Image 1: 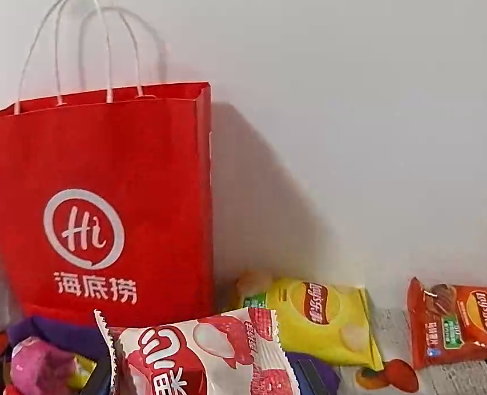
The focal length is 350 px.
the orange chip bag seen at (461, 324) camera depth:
37 centimeters
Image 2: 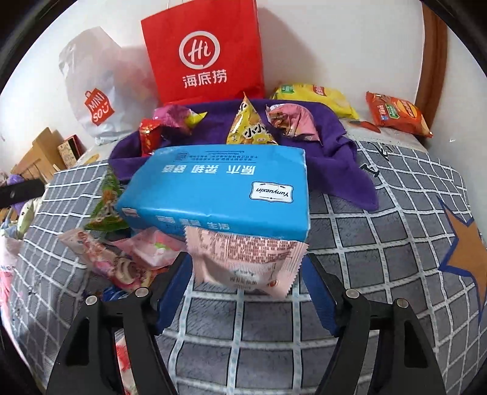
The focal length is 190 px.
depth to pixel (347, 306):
7 centimeters
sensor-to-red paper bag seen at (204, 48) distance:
25 centimeters
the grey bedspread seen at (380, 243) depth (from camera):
14 centimeters
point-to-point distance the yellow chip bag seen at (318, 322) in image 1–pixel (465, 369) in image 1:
22 centimeters
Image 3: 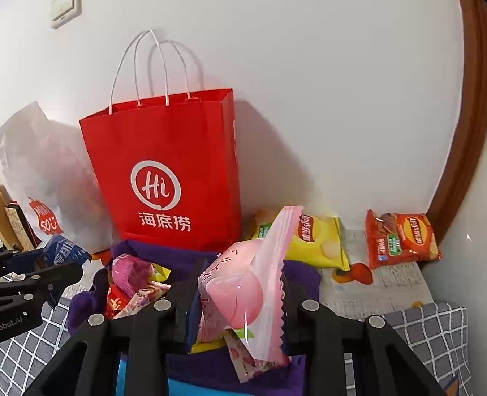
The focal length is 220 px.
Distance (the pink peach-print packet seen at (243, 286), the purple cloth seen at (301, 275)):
26 centimeters
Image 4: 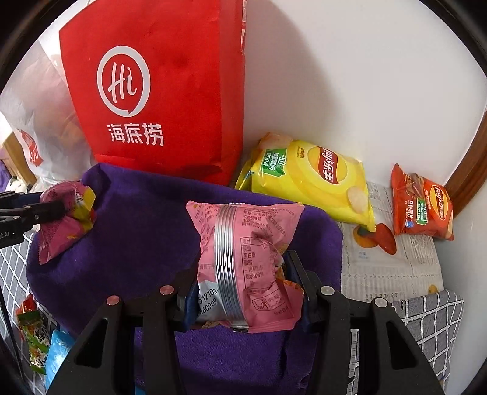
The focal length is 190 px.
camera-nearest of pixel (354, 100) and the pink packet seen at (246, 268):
The pink packet seen at (246, 268)
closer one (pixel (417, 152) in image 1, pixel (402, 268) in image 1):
Pixel (417, 152) in image 1
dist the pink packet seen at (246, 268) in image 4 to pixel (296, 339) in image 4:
10 centimeters
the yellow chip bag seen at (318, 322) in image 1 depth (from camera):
36 centimeters
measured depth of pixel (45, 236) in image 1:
30 centimeters
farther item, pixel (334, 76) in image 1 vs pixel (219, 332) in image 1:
Pixel (334, 76) in image 1
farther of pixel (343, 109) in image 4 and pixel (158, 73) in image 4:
Pixel (343, 109) in image 4
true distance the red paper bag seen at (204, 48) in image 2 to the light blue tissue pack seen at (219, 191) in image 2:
32 centimeters
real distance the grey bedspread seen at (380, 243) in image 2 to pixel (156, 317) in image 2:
18 centimeters
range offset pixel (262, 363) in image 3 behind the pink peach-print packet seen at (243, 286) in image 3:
12 centimeters
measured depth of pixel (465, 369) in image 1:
35 centimeters
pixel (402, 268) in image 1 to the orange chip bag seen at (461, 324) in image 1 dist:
11 centimeters
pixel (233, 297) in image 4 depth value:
7 centimeters
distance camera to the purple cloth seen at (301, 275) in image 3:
32 centimeters
